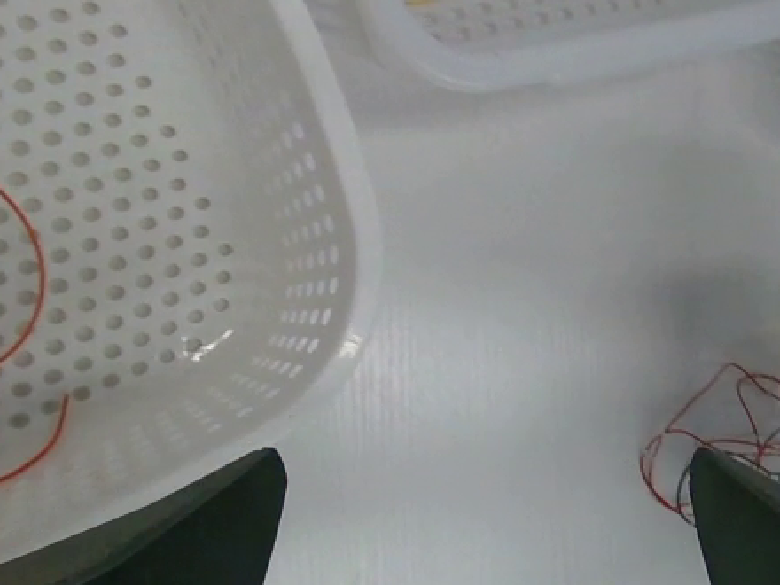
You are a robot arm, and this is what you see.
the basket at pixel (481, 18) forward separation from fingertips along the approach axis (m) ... 0.284
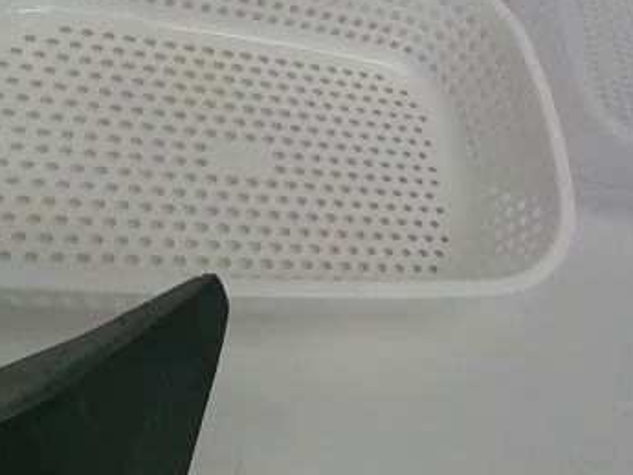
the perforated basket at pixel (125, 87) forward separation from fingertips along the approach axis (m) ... 0.256
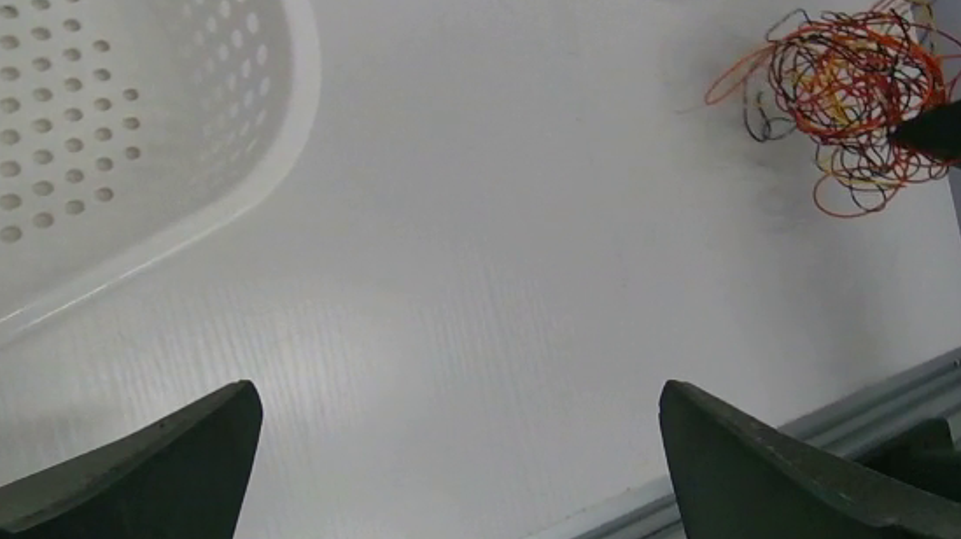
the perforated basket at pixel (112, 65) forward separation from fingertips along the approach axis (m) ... 0.179
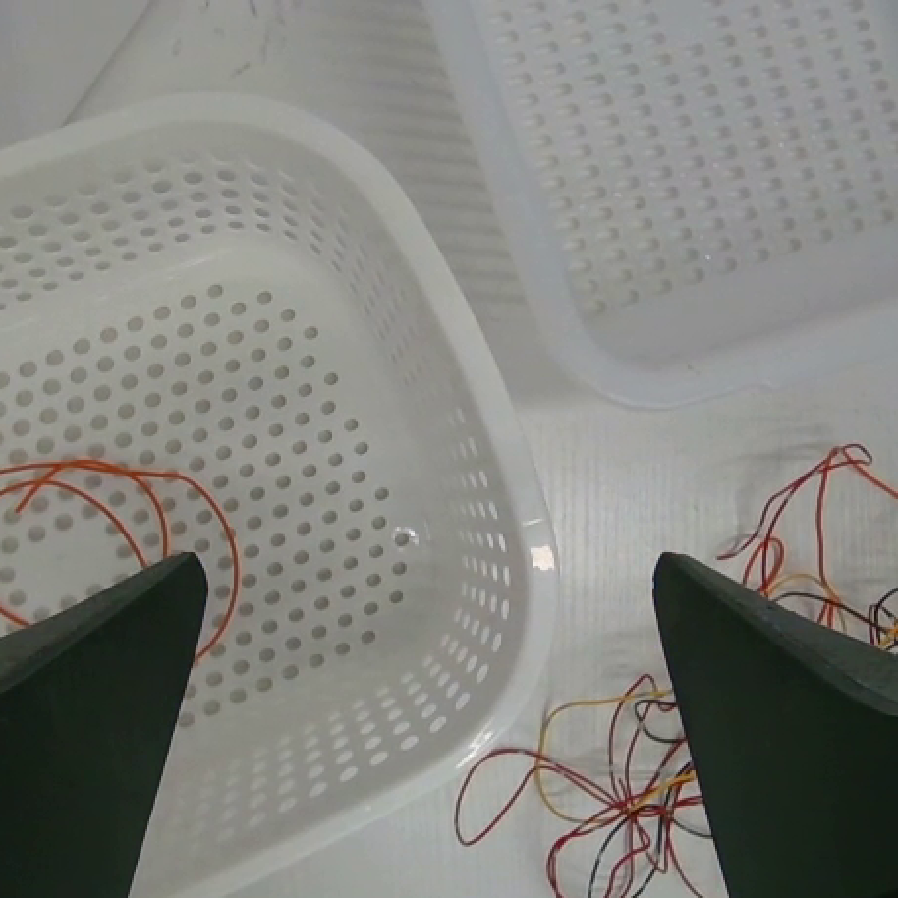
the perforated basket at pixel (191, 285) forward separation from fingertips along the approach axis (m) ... 0.187
